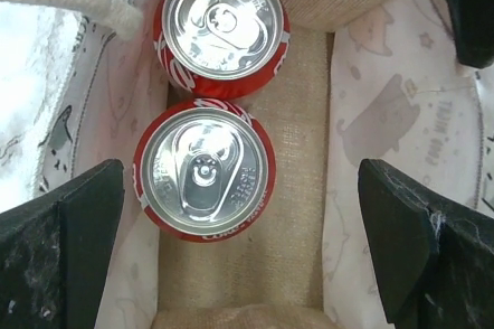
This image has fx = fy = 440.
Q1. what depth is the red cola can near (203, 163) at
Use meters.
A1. It's about 0.186 meters away.

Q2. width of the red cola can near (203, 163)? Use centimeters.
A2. Probably around 6.1 centimeters.

